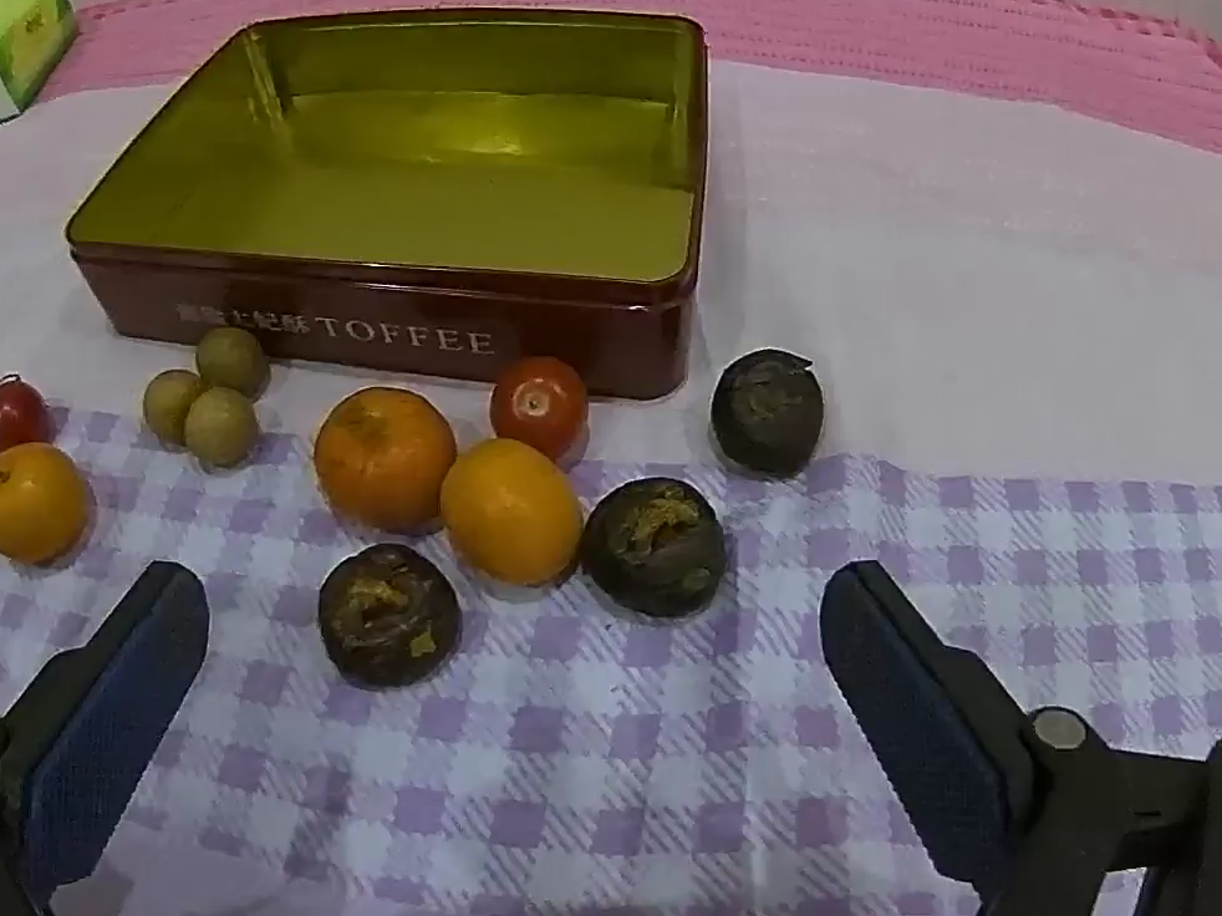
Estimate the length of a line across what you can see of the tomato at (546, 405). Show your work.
Real span ≈ 2.8 cm
Edge pixels: (495, 383), (583, 422)
Span in pixels = √((583 - 495)² + (422 - 383)²) = 96 px
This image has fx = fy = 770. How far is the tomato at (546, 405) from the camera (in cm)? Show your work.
Depth = focal length × real span / span in pixels = 770 × 2.8 / 96 = 22.5 cm
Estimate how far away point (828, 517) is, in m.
0.211
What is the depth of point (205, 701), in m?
0.193
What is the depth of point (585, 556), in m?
0.204
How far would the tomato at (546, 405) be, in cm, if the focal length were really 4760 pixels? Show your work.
Depth = focal length × real span / span in pixels = 4760 × 2.8 / 96 = 138.8 cm
